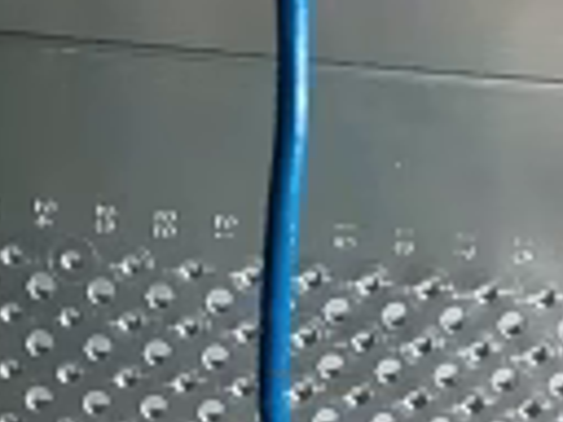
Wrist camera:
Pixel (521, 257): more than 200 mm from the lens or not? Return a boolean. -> true
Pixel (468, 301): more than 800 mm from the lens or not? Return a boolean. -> false
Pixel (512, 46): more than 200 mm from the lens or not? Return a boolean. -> true
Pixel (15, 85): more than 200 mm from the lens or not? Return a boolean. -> true
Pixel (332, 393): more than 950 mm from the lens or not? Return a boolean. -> false
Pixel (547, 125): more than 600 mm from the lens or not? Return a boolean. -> false
